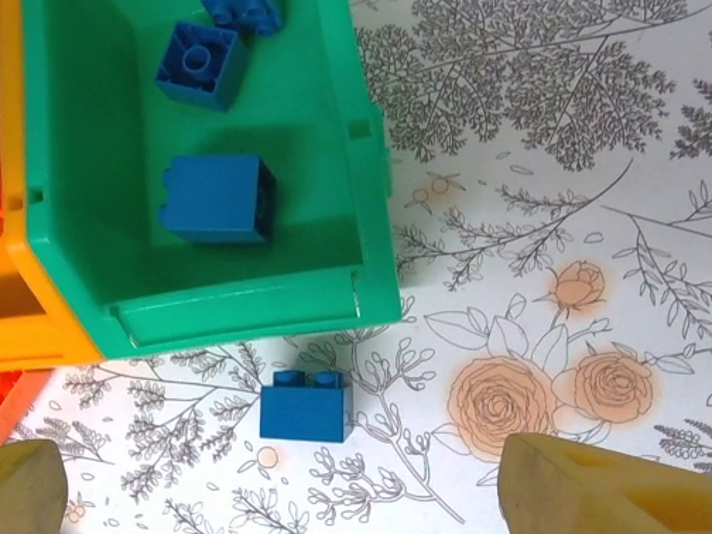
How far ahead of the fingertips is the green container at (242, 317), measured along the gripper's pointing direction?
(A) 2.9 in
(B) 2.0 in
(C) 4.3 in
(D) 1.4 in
C
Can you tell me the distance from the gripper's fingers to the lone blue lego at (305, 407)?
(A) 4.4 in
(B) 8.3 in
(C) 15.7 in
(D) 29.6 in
A
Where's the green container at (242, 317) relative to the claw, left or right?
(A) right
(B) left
B
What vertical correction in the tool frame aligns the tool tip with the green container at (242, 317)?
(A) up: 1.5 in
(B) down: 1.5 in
B
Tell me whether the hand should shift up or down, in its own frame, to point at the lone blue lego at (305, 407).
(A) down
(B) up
A
